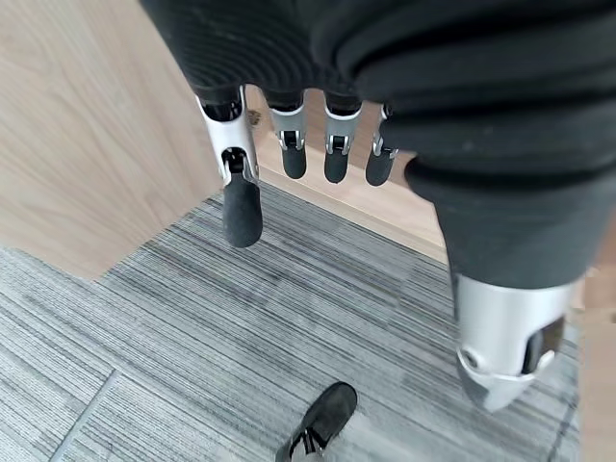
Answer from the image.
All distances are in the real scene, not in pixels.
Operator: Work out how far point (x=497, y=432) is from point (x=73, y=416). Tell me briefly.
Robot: The Euclidean distance from point (x=497, y=432) to point (x=73, y=416) measures 72.8 cm.
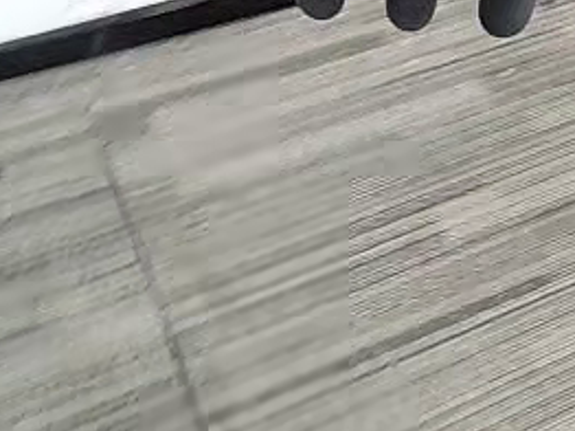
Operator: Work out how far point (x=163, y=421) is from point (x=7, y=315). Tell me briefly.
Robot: The Euclidean distance from point (x=163, y=421) to point (x=7, y=315) measures 13.8 cm.
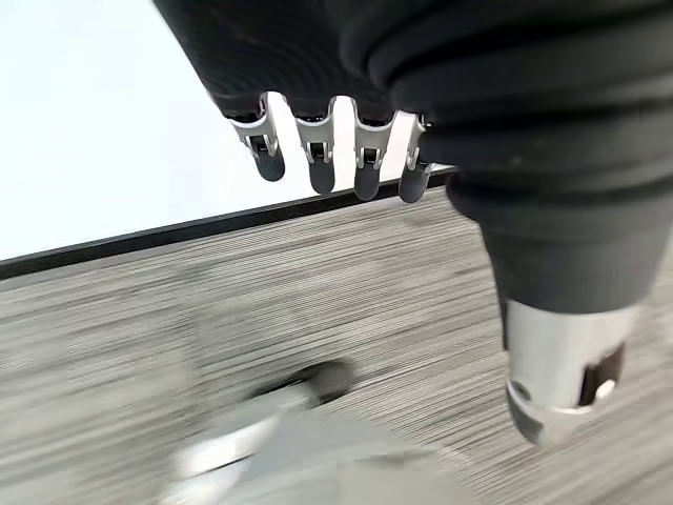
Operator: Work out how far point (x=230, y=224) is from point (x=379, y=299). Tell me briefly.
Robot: The Euclidean distance from point (x=230, y=224) to point (x=379, y=299) measures 27.3 cm.
